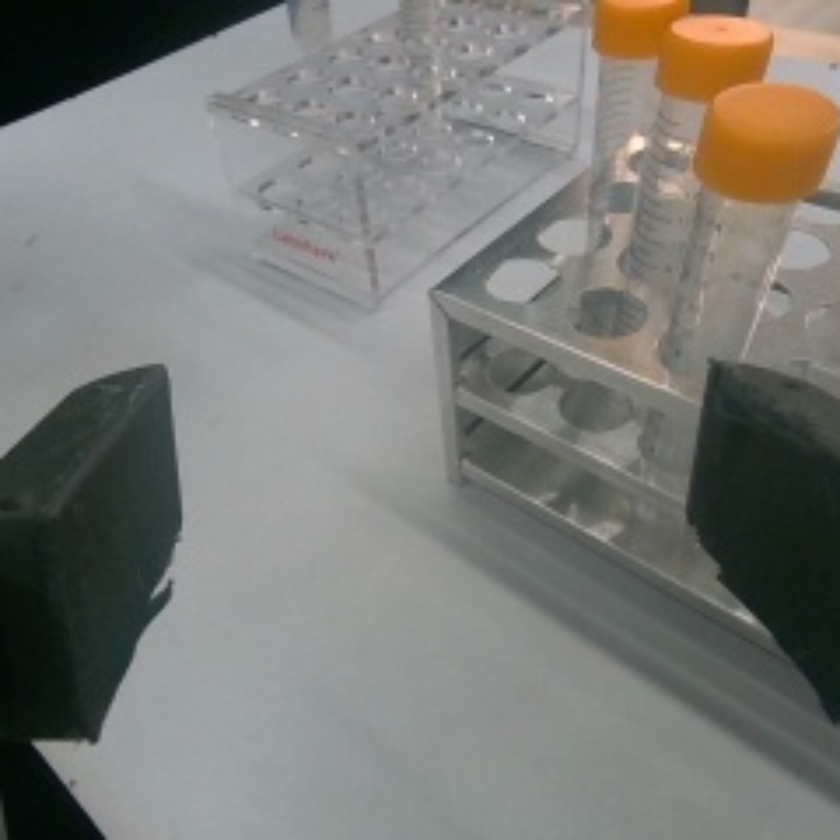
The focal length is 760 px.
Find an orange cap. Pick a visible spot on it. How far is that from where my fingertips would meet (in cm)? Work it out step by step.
Where the fingertips would meet: pixel (441, 464), depth ≈ 11.2 cm
Orange cap: pixel (771, 131), depth ≈ 11.8 cm
Forward = object depth - fingertip depth = 11.8 - 11.2 = 0.6 cm
Right of the fingertips ≈ 5.2 cm
Down from the fingertips ≈ -5.2 cm
Distance = √(forward² + right² + down²) = √(0.6² + 5.2² + (-5.2)²) = 7.4 cm
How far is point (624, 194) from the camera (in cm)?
20.2
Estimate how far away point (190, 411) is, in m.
0.280
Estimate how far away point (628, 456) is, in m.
0.188
